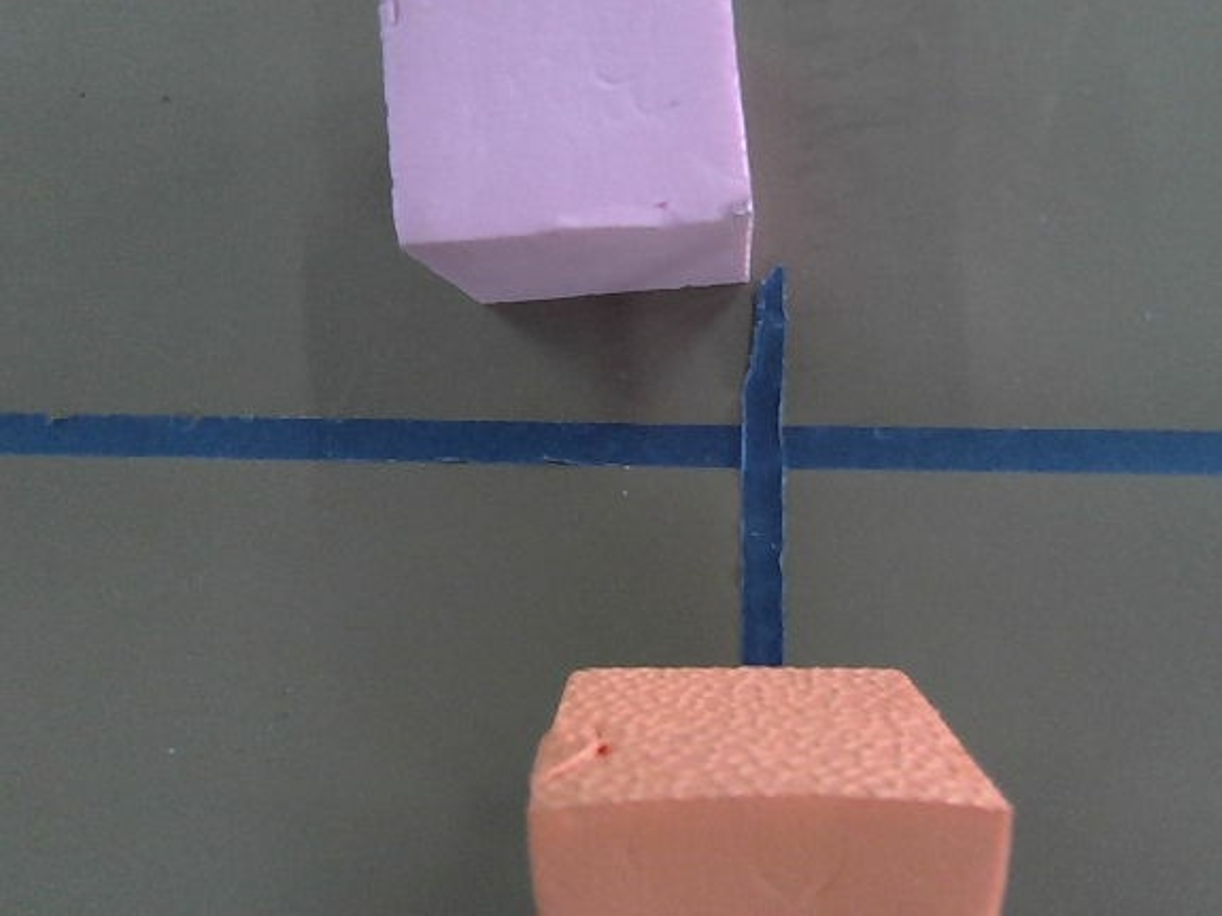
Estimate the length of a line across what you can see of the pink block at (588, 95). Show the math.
Real span ≈ 6.1 cm
Endpoints: (390, 112), (737, 83)
Span in the image = √((737 − 390)² + (112 − 83)²) = 348 px
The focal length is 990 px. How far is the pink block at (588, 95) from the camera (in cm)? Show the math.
Depth = focal length × real span / span in the image = 990 × 6.1 / 348 = 17.4 cm
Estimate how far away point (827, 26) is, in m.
0.230
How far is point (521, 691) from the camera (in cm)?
22.3
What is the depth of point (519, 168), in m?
0.171
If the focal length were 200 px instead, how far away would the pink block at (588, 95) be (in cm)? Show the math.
Depth = focal length × real span / span in the image = 200 × 6.1 / 348 = 3.5 cm
